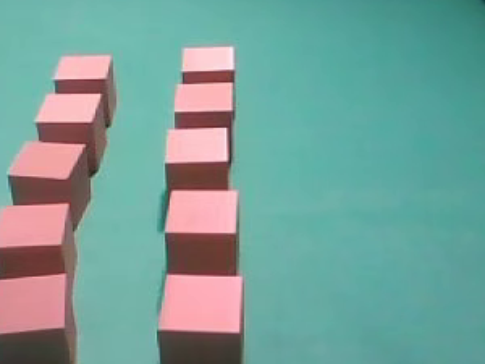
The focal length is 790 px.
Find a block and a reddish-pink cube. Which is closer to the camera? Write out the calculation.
Block: pixel (202, 306), depth ~ 28.5 cm
Reddish-pink cube: pixel (49, 172), depth ~ 36.6 cm
Comparison: 28.5 < 36.6
Closer to the camera: block
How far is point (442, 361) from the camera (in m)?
0.296
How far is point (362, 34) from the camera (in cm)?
53.3
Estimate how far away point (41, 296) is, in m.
0.294
